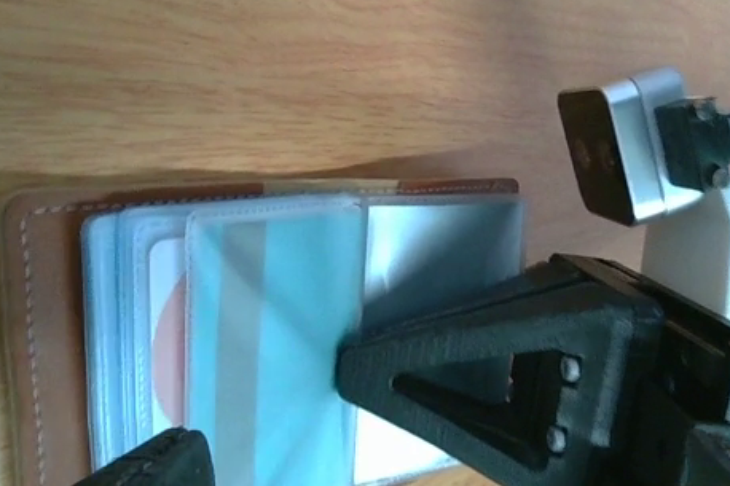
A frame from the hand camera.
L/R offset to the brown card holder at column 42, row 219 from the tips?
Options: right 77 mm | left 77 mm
left 77 mm

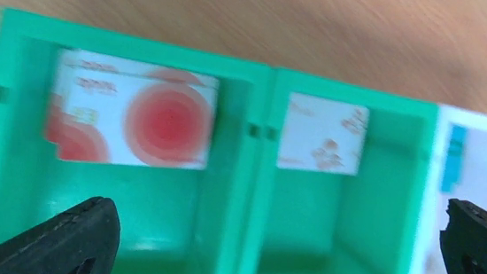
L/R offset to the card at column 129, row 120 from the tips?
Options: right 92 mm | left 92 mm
left 92 mm

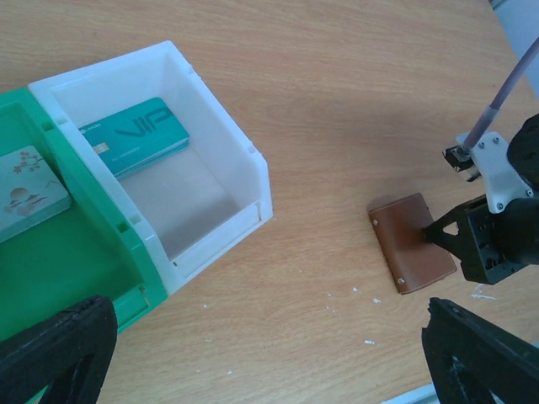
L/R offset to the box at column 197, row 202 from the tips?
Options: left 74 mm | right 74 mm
left 74 mm

